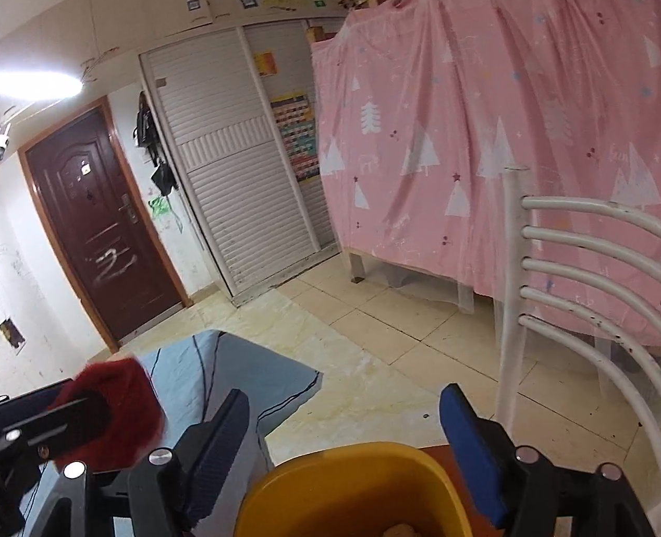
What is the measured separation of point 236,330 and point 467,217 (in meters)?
1.518

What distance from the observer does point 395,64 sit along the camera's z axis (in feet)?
3.928

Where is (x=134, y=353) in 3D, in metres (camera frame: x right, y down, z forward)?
(-1.585, 0.625, 2.163)

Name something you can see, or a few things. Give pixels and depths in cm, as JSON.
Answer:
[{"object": "smooth yellow bin", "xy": [257, 524], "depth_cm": 24.4}]

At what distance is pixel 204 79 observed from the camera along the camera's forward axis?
5.946ft

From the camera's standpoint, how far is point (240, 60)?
1897 millimetres

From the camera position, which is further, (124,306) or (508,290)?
(124,306)

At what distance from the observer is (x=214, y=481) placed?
0.075m

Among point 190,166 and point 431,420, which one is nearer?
point 431,420

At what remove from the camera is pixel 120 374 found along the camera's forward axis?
4.60 inches

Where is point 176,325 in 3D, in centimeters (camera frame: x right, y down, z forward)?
(-126.4, 43.0, 238.6)

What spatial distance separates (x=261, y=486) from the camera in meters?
0.267

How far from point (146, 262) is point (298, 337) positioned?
165.8cm

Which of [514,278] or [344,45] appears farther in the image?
[344,45]

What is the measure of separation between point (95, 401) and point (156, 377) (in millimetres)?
242

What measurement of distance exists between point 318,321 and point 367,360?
48.8cm

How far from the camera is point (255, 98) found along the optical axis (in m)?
2.030

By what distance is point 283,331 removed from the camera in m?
1.793
